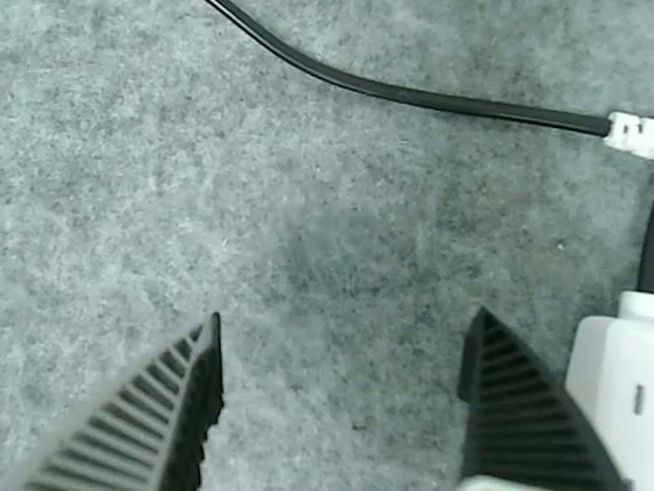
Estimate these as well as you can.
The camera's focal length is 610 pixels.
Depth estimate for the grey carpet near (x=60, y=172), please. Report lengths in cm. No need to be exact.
17 centimeters.
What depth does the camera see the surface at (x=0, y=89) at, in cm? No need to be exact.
17 centimeters.
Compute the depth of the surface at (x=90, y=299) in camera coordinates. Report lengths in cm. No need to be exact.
17 centimeters.
